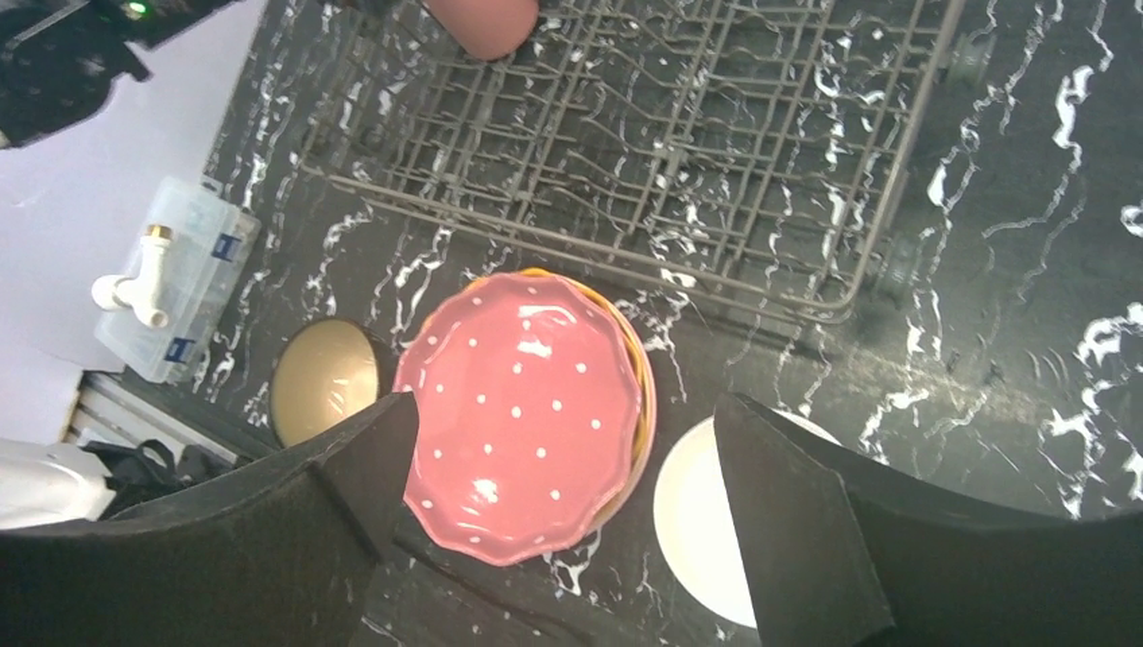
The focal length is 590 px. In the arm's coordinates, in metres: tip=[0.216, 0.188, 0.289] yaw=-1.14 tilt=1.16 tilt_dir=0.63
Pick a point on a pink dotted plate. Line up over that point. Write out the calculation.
Pink dotted plate: at (514, 367)
Spot straight below the gripper: (737, 446)
Offset right in the image ≈ -0.144 m
Offset up in the image ≈ 0.057 m
Image right, in the arm's axes = (cos(yaw), sin(yaw)) = (cos(-1.14), sin(-1.14)) = (0.418, -0.909)
Image up, in the arm's axes = (-sin(yaw), cos(yaw)) = (0.909, 0.418)
Move = offset right × image right + offset up × image up = -0.144 × (0.418, -0.909) + 0.057 × (0.909, 0.418) = (-0.008, 0.155) m
New position = tip + move = (0.216, 0.188) + (-0.008, 0.155) = (0.208, 0.343) m
Length of the move = √((-0.008)² + 0.155²) = 0.155 m
Lined up before the move (within 0.02 m)? 0.155 ≥ 0.02, so no
